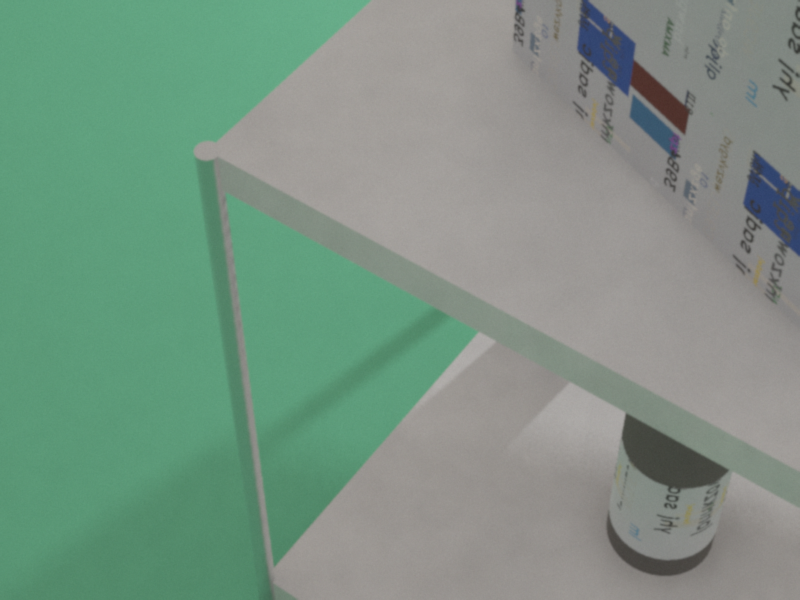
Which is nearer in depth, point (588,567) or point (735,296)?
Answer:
point (735,296)
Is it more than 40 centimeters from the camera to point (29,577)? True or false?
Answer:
True
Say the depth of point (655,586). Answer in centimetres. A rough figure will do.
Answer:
76
